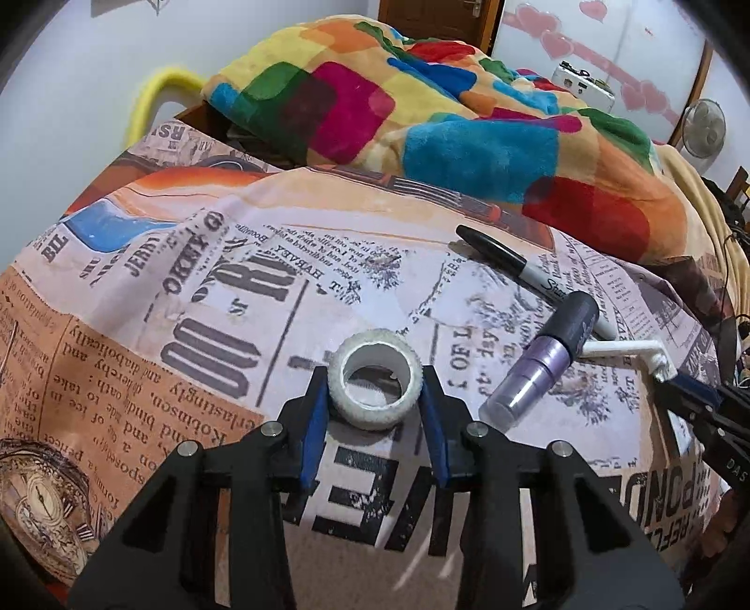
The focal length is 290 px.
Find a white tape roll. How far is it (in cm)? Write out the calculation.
Position in the image: (381, 348)
Edge pixels: (342, 415), (405, 343)
Size in pixels = √((405 − 342)² + (415 − 343)²) = 96 px
Actual size ≈ 3.8 cm
Distance = focal length × actual size ÷ size in pixels = 290 × 3.8 ÷ 96 = 11.5 cm
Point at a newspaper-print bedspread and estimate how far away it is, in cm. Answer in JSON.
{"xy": [186, 299], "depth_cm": 14.3}
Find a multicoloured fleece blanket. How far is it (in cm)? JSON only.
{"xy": [337, 89], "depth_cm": 32.2}
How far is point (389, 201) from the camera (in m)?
0.201
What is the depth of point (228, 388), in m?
0.119
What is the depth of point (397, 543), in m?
0.087
